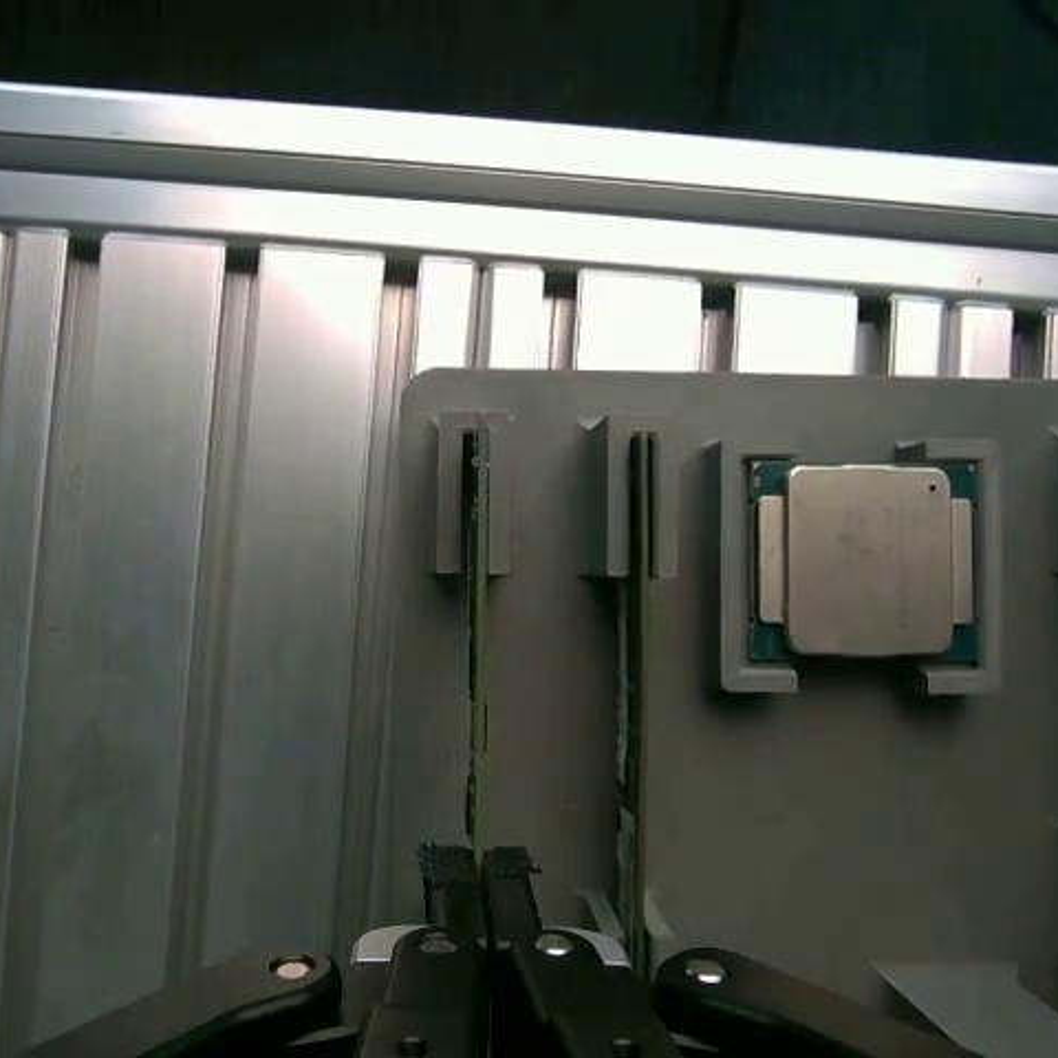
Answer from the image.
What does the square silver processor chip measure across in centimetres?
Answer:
Approximately 3.8 cm
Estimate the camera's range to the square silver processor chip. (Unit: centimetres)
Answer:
Approximately 19.3 cm
